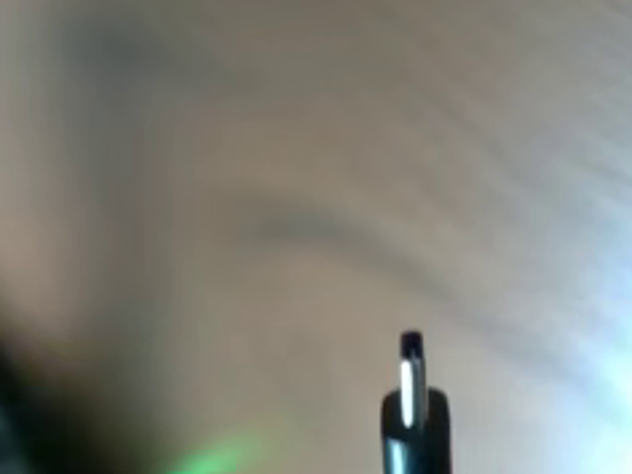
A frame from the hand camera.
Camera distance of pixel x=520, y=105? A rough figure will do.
147 millimeters, roughly.
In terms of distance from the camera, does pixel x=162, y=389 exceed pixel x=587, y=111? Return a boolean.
True
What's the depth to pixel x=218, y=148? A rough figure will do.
About 225 millimeters.
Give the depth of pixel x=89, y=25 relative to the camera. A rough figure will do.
Around 260 millimeters.
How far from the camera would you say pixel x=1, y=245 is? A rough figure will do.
I'd estimate 372 millimeters.
